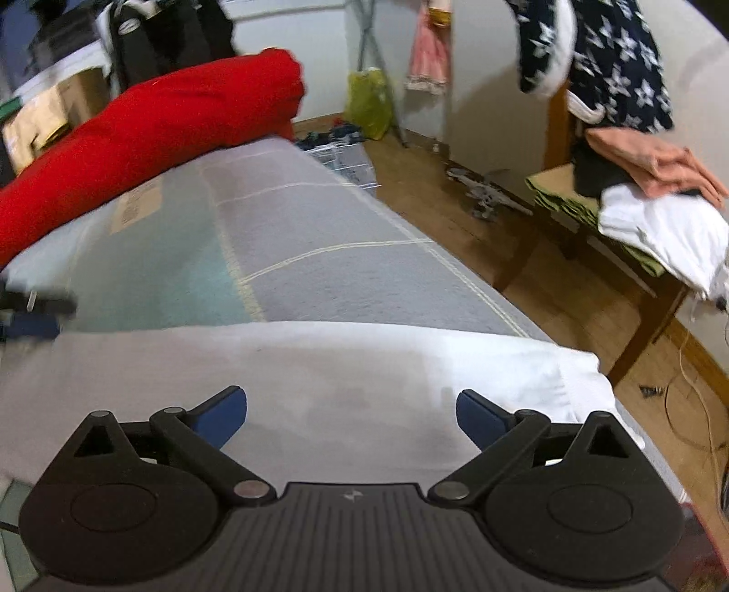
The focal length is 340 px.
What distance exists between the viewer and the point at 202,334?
0.205 m

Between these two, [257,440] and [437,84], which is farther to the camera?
[437,84]

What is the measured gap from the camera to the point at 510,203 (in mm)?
1158

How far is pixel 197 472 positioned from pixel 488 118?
1598 mm

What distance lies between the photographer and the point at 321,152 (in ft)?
3.189

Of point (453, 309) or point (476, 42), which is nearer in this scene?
point (453, 309)

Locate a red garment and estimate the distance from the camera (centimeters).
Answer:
(151, 137), 41.9 centimeters

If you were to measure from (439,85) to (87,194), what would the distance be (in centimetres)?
167.2

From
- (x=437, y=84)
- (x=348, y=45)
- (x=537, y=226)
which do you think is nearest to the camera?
(x=537, y=226)

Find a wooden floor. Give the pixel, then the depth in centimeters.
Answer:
[456, 219], 129.3 centimeters

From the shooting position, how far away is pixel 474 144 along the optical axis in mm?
1386

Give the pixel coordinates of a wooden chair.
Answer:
(651, 323)

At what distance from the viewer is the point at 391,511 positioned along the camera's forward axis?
0.051 m

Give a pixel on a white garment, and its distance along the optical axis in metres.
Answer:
[319, 374], 0.178 metres

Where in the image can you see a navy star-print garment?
[611,59]

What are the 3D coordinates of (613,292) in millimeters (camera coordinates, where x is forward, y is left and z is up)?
(944, -930, 68)

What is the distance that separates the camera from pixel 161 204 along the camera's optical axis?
374 mm

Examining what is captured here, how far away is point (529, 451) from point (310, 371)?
0.128m

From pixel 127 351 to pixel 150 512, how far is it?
198 mm

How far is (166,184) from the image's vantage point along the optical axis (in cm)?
42.4

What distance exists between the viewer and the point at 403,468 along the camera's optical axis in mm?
145

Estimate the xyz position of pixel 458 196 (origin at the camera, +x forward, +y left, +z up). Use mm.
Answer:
(1421, -480, 521)
